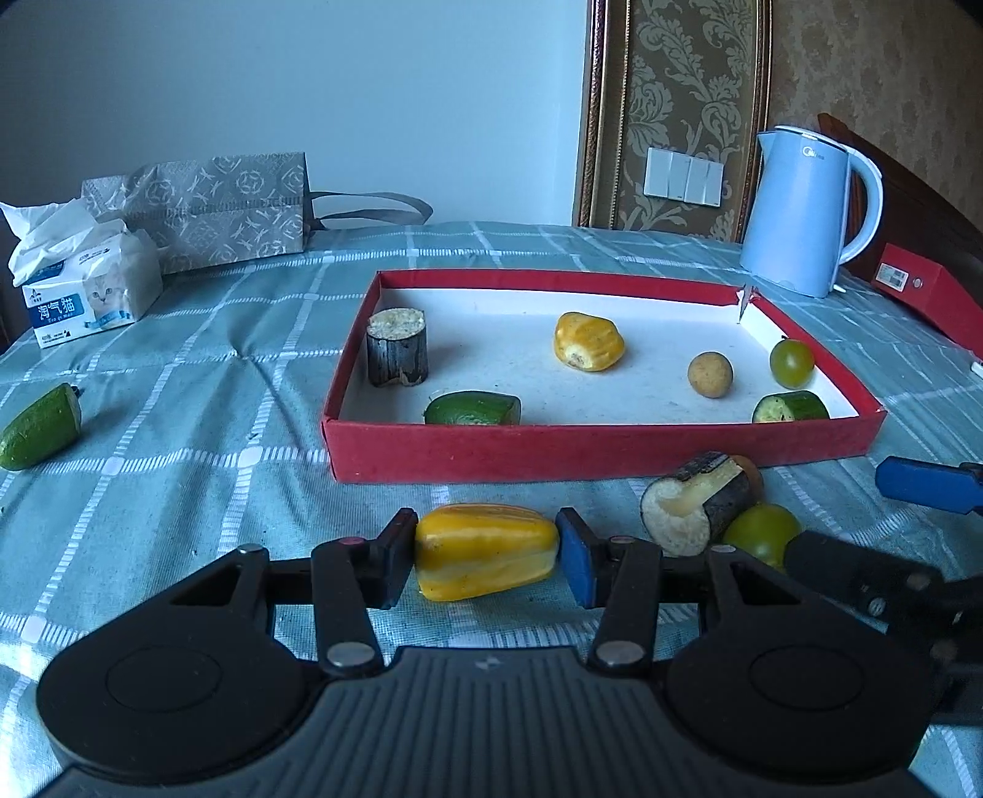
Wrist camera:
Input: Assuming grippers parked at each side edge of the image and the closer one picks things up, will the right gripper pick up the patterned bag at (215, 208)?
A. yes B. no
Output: B
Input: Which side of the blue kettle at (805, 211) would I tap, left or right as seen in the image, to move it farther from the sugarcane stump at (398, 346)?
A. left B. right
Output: A
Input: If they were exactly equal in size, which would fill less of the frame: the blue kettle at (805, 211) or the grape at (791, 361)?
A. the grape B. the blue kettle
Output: B
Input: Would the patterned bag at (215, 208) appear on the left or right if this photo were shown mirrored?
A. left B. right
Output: B
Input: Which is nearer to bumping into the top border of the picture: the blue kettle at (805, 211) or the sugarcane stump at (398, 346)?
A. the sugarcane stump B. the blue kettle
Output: B
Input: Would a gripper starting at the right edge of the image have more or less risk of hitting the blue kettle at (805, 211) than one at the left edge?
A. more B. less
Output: A
